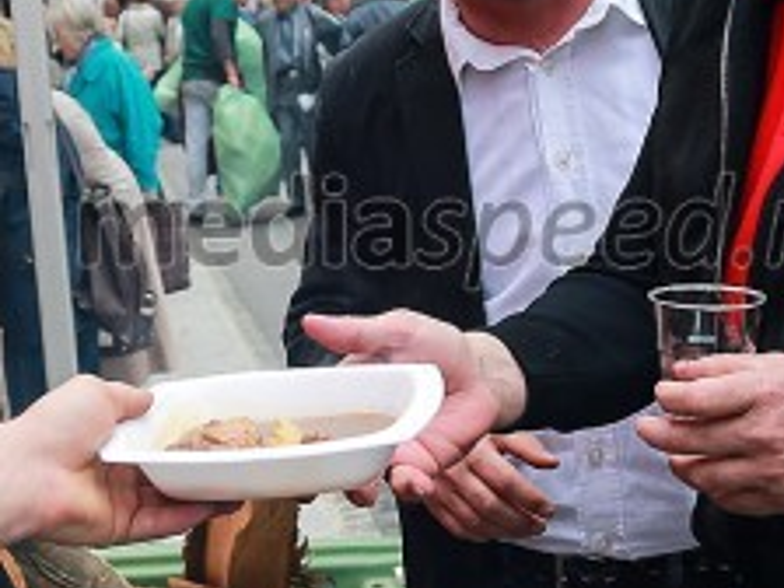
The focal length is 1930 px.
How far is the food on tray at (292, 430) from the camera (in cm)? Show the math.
Opposite edges: (171, 437), (387, 428)
True span ~ 22.6 cm
Apparent span = sqrt((387 - 171)**2 + (437 - 428)**2) = 216 px
Distance = focal length * true span / apparent span = 1930 * 22.6 / 216 = 201.9 cm
